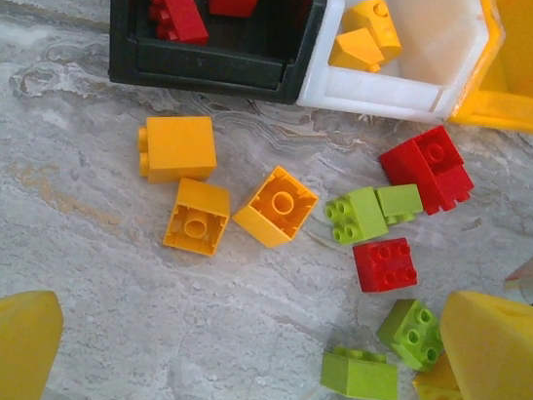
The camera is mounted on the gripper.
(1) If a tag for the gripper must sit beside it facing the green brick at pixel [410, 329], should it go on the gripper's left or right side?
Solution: right
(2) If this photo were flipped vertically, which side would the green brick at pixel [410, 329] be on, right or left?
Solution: right
